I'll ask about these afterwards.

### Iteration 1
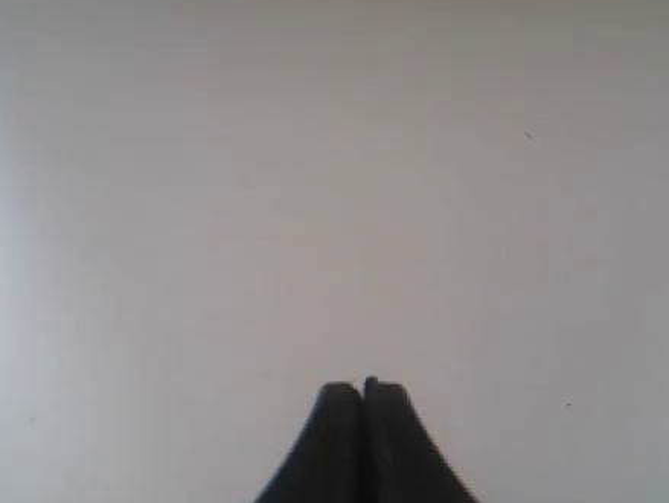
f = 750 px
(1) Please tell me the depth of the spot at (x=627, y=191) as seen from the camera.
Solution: 34.8 centimetres
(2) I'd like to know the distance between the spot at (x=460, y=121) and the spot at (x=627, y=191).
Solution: 9.6 centimetres
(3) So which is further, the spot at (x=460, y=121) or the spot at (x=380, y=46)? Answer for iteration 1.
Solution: the spot at (x=380, y=46)

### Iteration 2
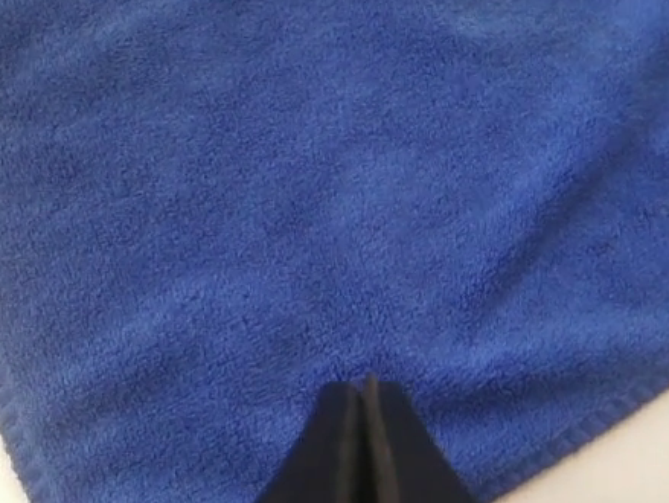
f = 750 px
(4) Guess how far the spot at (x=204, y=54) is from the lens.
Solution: 18.1 centimetres
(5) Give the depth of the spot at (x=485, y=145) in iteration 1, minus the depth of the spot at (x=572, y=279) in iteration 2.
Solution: 21.3 centimetres
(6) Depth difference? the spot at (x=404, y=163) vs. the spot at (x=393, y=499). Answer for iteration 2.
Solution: 9.2 centimetres

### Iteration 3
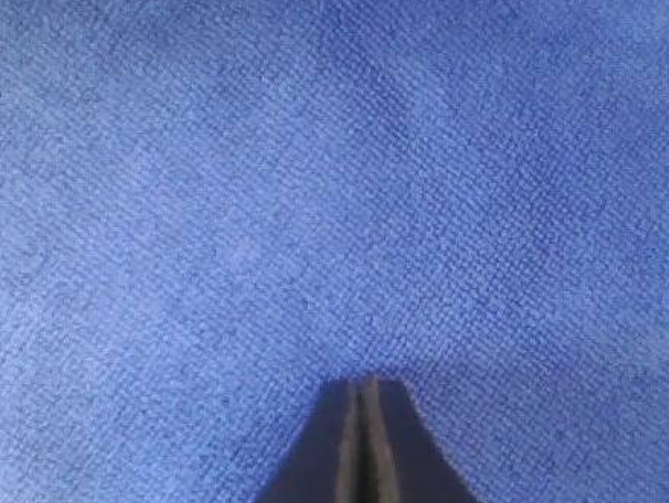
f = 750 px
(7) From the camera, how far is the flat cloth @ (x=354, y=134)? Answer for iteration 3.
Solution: 11.6 centimetres
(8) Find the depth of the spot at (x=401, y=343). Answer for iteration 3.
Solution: 11.6 centimetres

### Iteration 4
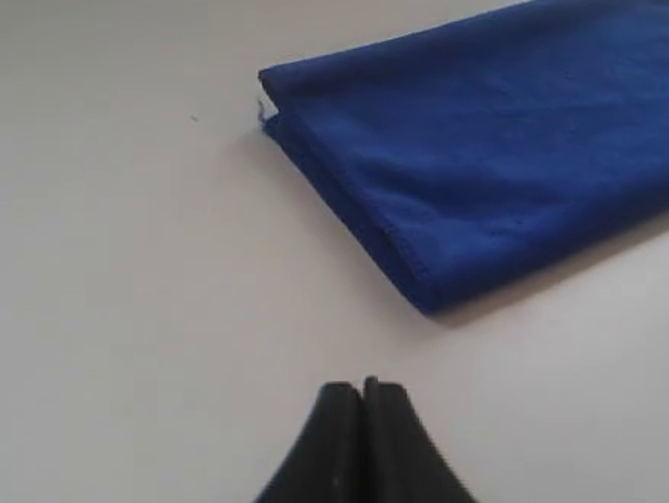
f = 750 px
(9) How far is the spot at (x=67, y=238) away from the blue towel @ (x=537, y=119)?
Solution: 22.2 centimetres

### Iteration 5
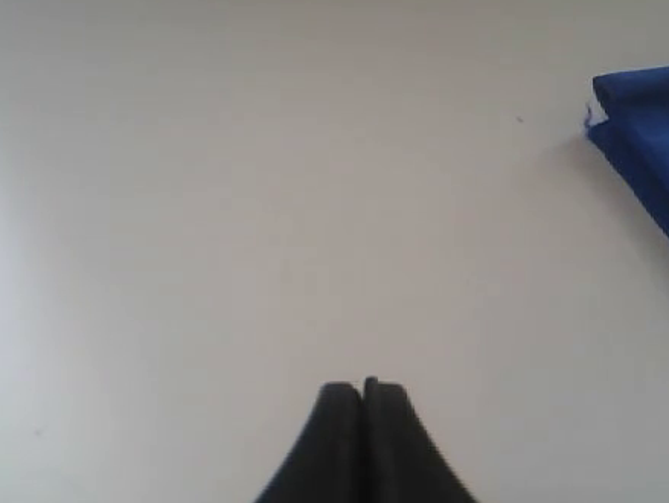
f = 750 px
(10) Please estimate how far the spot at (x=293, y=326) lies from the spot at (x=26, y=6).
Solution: 38.4 centimetres
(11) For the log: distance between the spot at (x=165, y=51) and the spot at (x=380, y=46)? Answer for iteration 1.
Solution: 13.6 centimetres
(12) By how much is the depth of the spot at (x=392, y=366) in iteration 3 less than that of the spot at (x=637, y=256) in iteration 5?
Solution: 18.5 centimetres
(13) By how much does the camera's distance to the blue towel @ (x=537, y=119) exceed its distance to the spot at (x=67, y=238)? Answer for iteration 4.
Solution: 5.6 centimetres
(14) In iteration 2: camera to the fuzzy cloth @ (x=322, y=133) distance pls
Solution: 17.7 centimetres
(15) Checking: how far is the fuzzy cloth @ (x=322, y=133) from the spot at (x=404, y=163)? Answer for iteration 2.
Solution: 2.1 centimetres
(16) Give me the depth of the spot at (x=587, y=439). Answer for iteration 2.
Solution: 16.1 centimetres
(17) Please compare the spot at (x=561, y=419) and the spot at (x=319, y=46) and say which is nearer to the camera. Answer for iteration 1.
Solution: the spot at (x=561, y=419)
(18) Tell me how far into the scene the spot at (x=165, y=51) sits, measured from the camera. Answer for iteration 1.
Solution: 47.5 centimetres
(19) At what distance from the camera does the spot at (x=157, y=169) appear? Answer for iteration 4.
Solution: 34.3 centimetres
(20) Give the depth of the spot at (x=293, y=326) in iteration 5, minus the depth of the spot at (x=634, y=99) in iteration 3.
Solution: 16.8 centimetres
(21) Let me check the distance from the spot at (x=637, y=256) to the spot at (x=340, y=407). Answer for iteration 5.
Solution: 23.2 centimetres
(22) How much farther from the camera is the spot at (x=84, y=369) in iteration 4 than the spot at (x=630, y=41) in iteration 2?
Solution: 7.7 centimetres
